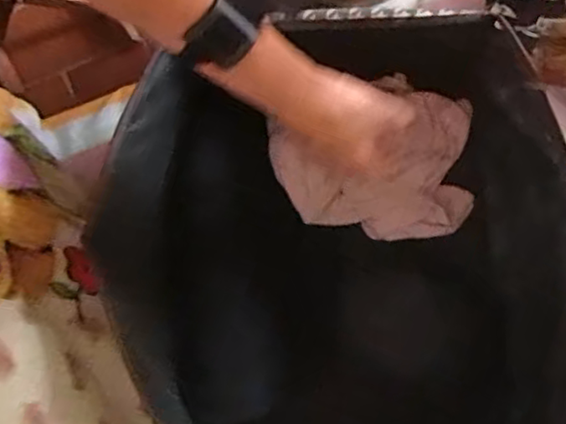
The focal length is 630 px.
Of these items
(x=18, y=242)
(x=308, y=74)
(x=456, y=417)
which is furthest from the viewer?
(x=456, y=417)

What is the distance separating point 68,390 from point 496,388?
0.372 meters

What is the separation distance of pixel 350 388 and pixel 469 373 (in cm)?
13.5

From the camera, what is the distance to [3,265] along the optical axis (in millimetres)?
531

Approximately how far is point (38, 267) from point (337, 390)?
1.087 feet

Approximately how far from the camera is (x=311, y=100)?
439 mm

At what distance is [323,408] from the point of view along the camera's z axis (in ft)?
2.332

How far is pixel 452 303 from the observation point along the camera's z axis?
680 mm

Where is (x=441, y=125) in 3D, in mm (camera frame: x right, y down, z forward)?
(174, -95, 665)

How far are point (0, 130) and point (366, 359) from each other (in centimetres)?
42.1

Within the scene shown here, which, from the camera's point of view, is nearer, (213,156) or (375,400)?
(213,156)

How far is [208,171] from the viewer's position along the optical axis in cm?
60.5

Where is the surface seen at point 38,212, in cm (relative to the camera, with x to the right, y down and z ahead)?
(-19.4, -0.3, 57.7)

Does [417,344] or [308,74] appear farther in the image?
[417,344]

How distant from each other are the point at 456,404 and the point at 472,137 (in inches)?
10.77

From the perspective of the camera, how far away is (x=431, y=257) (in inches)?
28.02

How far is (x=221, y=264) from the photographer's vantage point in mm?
579

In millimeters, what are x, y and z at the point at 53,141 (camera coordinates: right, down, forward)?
(-234, -79, 728)

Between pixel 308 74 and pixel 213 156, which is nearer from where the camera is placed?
pixel 308 74

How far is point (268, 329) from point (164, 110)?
0.214m

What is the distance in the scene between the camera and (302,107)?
436mm

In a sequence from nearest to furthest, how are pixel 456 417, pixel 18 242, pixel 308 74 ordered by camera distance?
pixel 308 74 → pixel 18 242 → pixel 456 417

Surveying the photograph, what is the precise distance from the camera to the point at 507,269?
62.6 centimetres
